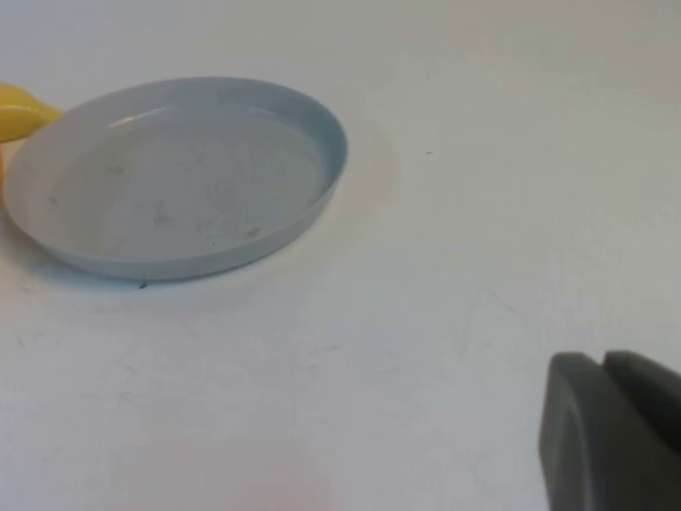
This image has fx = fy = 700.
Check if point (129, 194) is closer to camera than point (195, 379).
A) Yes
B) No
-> B
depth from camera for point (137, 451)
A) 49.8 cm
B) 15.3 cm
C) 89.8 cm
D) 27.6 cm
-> D
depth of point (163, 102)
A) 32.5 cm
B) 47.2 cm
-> B
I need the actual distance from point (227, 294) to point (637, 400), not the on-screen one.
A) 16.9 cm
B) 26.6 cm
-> B
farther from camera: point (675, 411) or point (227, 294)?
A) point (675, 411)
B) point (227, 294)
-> B
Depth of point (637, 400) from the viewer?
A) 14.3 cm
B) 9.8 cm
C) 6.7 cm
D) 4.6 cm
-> B
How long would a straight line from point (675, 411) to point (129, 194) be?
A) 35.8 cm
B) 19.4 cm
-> A
